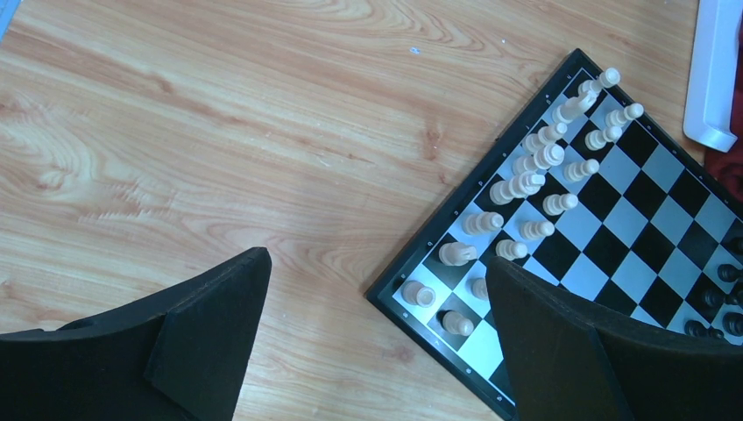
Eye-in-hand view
1. Sideways distance, fingertips to the board @ (638, 246)?
(A) 214 mm to the right
(B) 214 mm to the left
A
2. How far is the red cloth @ (723, 164) from where the picture was taken?
(A) 330 mm
(B) 137 mm
(C) 213 mm
A
3. Looking at the image, is the red cloth @ (723, 164) situated on the gripper's left or right?
(A) right
(B) left
A
4. What distance is the board @ (638, 246) from the camera at?
(A) 310 mm
(B) 188 mm
A
